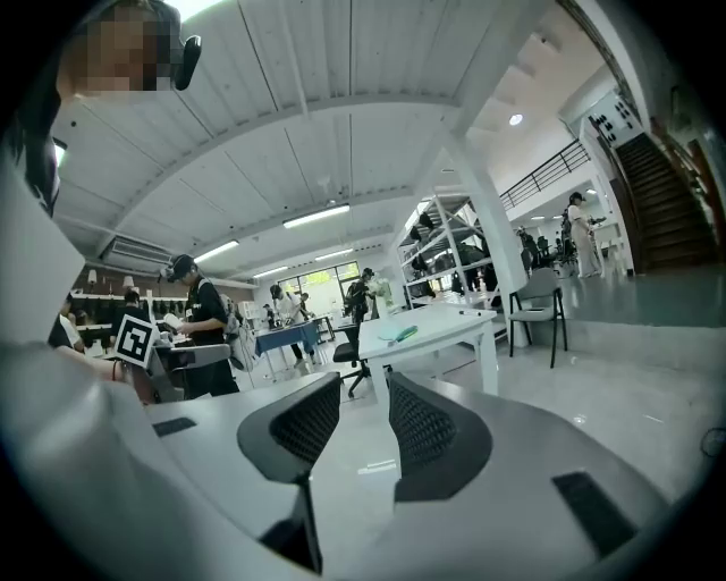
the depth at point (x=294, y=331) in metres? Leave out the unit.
2.39
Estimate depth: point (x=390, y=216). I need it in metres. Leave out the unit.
4.30
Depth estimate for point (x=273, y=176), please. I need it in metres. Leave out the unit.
1.98
